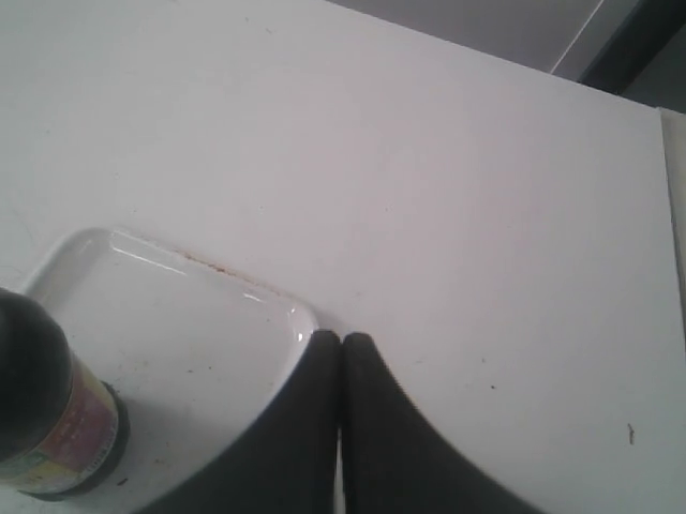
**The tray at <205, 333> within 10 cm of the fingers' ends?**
Nope

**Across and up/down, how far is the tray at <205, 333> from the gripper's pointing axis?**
Left 9.0 cm, down 11.9 cm

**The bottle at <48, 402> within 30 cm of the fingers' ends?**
Yep

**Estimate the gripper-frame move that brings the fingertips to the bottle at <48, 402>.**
Left 10.6 cm, down 5.4 cm, forward 6.1 cm

